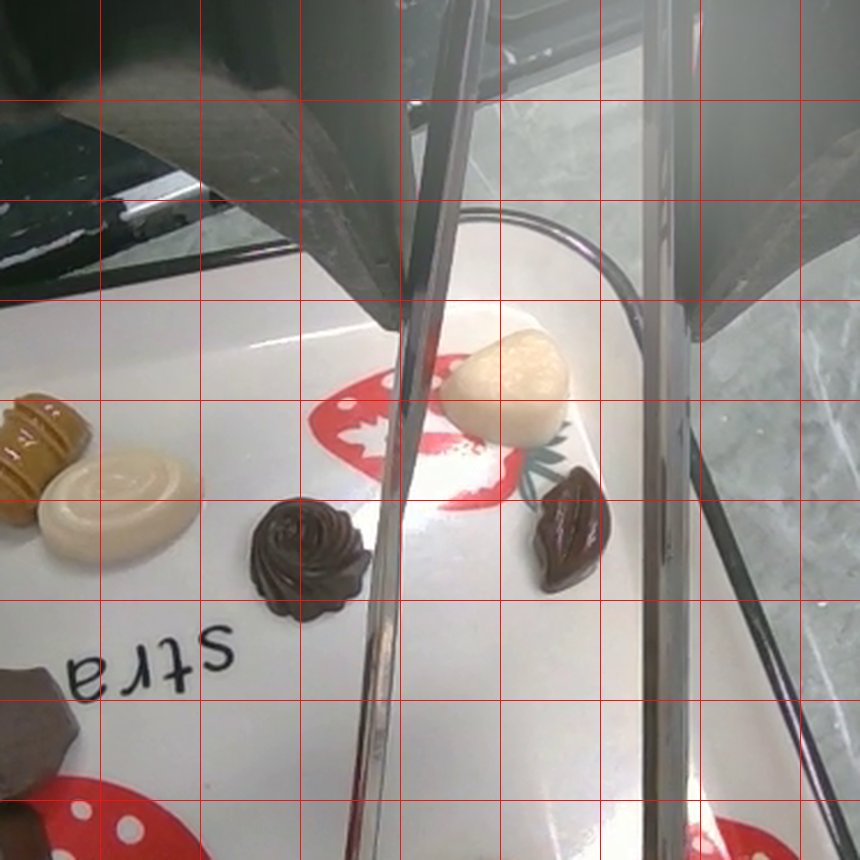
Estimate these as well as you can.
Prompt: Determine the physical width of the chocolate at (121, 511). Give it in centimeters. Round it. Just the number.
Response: 4

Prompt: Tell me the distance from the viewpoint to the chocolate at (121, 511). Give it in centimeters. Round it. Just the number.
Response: 24

